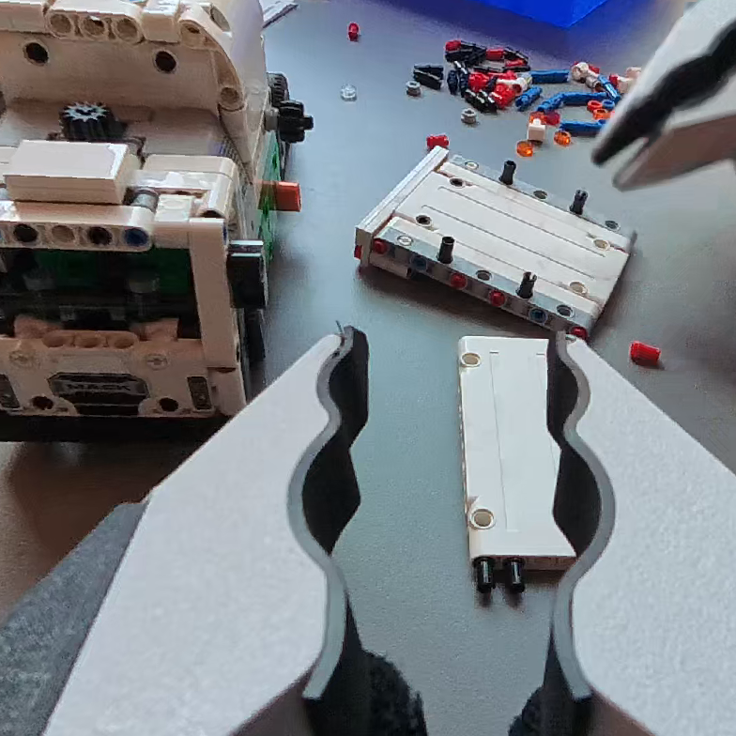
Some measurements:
(1) Depth difference? the point at x=352, y=290 vs. the point at x=728, y=411. A rough figure will do. Tell me briefly.
Solution: 5 centimeters, approximately.
(2) Camera-wise, the point at x=584, y=417 or the point at x=681, y=168, which is closer? Tell me briefly.
Solution: The point at x=584, y=417, by the look of it.
(3) If I'm looking through this camera, how far away is the point at x=310, y=361? A rough figure will do. Answer in a sentence.
Solution: It's 13 centimeters away.
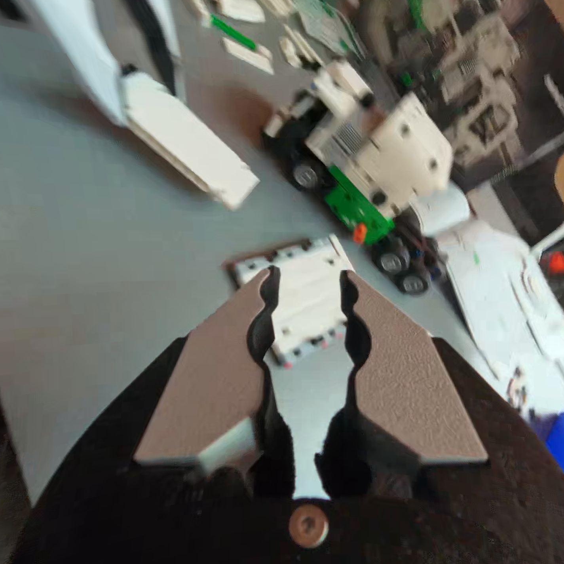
(4) Depth difference? the point at x=485, y=13 vs. the point at x=9, y=503. A rough figure will do. Tell me briefly.
Solution: 19 centimeters, approximately.
(5) Camera-wise, the point at x=420, y=412 or the point at x=364, y=262, which is closer? Tell me briefly.
Solution: The point at x=420, y=412, by the look of it.
(6) If I'm looking through this camera, how far away is the point at x=496, y=231? A rough figure will do. Answer in a sentence.
Solution: It's 53 centimeters away.
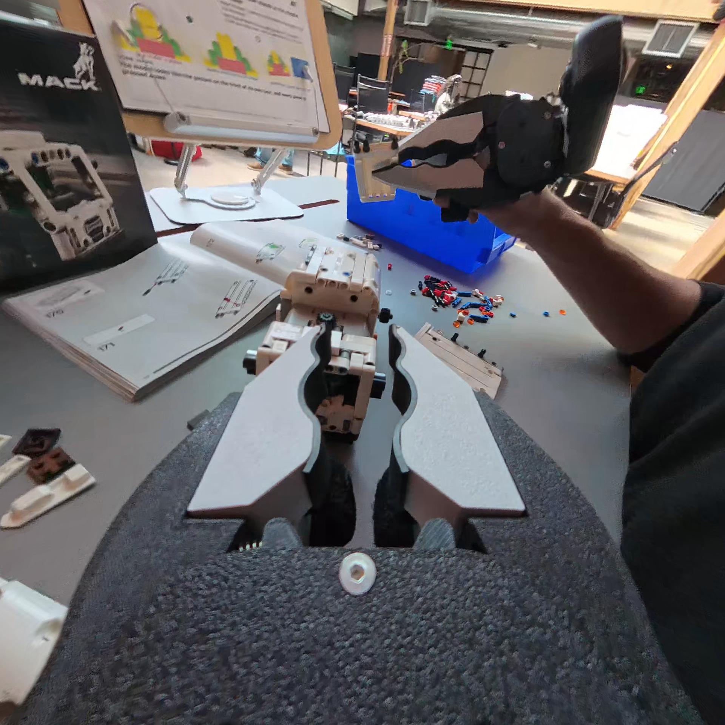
(7) Depth difference? the point at x=659, y=96 vs. the point at x=569, y=95. A rough figure will do. Tell me briefly.
Solution: 468 centimeters, approximately.
(8) Camera-wise, the point at x=262, y=207 or the point at x=248, y=282, which is closer? Tell me briefly.
Solution: The point at x=248, y=282, by the look of it.
(9) If I'm looking through this camera, how far away is the point at x=174, y=516? A rough figure will do. Answer in a sentence.
Solution: It's 6 centimeters away.
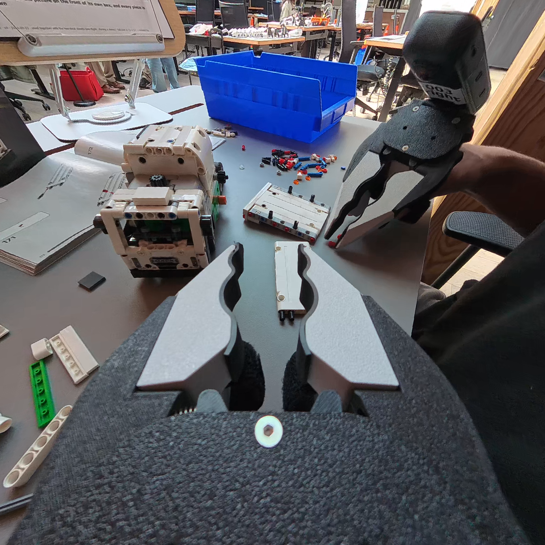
(10) Depth difference? the point at x=119, y=142 vs. the point at x=149, y=167. A rough figure will do. Tell me briefly.
Solution: 17 centimeters, approximately.
(11) Camera-wise, the point at x=233, y=104 or the point at x=163, y=385, which is closer? Tell me briefly.
Solution: The point at x=163, y=385, by the look of it.
(12) If I'm looking through this camera, how far away is the point at x=388, y=264? A rough figure will do. Answer in a sentence.
Solution: It's 25 centimeters away.
